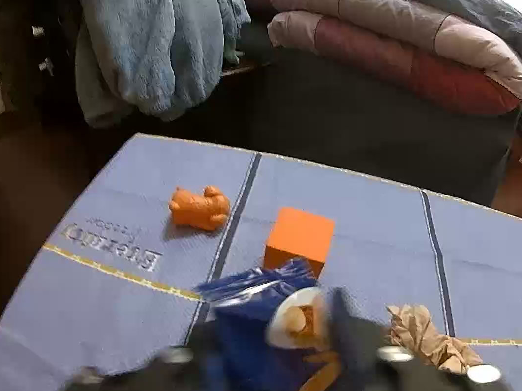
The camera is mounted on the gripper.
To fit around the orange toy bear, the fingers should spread 27 mm.
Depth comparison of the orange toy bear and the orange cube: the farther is the orange toy bear.
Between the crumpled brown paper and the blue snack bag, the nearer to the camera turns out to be the blue snack bag.
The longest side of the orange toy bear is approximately 44 mm.
